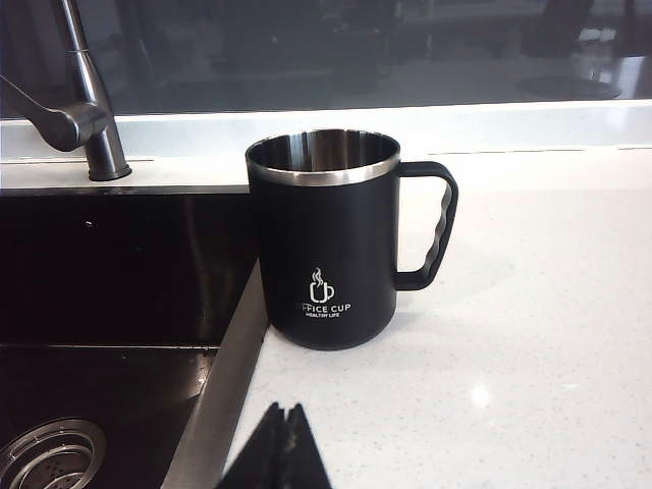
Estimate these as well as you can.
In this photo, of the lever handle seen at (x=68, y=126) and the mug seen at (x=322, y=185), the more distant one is the lever handle.
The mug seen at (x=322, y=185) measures 10.8 cm across.
